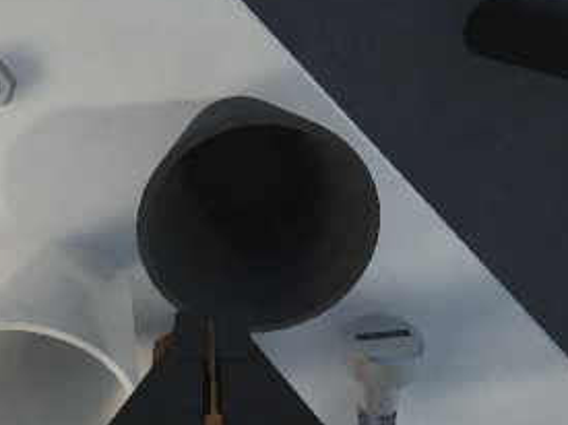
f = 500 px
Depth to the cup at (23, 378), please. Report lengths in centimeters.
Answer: around 21.3 cm
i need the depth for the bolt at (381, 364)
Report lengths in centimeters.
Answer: around 23.1 cm
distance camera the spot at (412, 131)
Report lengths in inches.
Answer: around 36.6 in
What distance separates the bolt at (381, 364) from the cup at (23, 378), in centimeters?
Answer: around 16.5 cm
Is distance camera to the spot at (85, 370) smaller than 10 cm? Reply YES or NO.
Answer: NO
